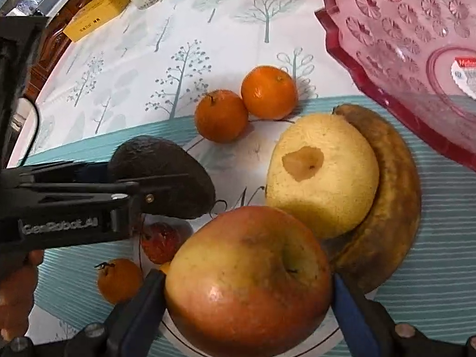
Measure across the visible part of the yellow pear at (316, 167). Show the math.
Physical size ≈ 6.6 cm
Edge pixels: (276, 141), (372, 205)
Apparent size = √((372 - 276)² + (205 - 141)²) = 115 px
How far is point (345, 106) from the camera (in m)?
0.188
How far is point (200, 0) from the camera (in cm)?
36.3
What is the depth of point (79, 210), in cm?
10.5
